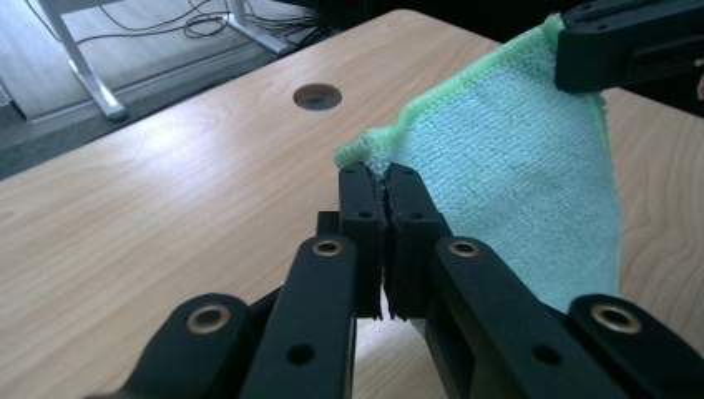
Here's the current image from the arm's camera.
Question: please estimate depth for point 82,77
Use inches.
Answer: 54.6 inches

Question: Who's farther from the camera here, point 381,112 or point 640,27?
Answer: point 381,112

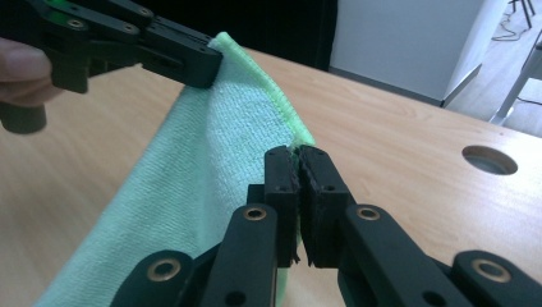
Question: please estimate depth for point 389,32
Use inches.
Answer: 60.2 inches

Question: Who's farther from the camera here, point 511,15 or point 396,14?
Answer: point 511,15

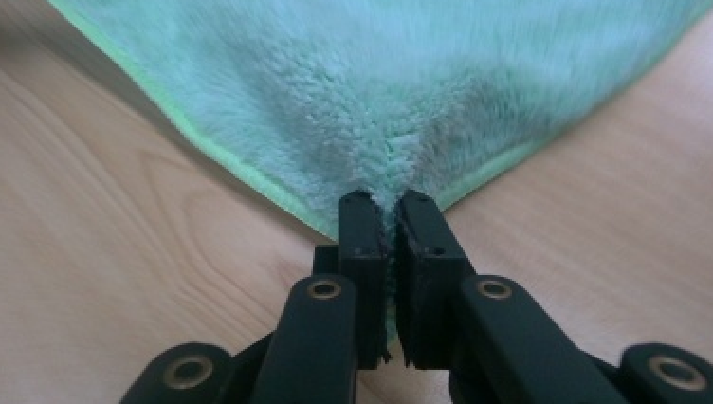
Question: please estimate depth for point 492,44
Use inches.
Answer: 5.8 inches

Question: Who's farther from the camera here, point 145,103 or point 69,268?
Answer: point 145,103

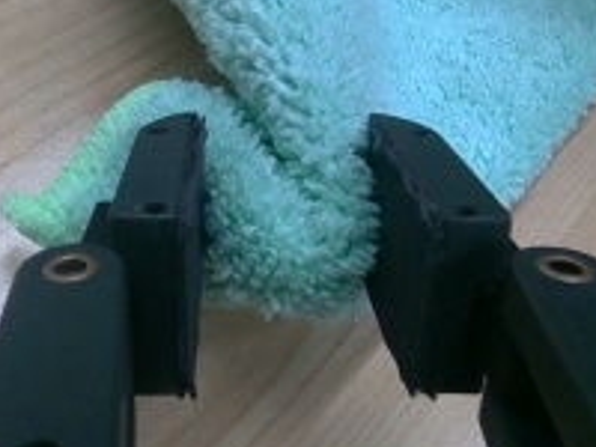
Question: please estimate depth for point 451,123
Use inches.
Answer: 6.5 inches

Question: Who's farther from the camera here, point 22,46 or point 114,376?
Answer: point 22,46

